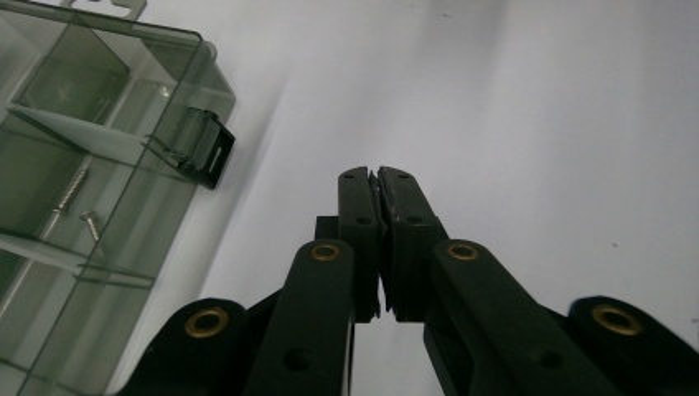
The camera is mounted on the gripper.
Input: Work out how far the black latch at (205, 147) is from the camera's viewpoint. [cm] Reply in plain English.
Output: Measured from the camera, the black latch at (205, 147) is 14.5 cm away.
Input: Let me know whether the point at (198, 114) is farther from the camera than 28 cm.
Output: No.
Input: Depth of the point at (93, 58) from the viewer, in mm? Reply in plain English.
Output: Measured from the camera, the point at (93, 58) is 165 mm away.
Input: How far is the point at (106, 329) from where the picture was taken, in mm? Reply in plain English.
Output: Measured from the camera, the point at (106, 329) is 132 mm away.
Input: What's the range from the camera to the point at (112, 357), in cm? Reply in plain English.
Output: The point at (112, 357) appears at a camera distance of 14.0 cm.
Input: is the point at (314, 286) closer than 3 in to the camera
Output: Yes.
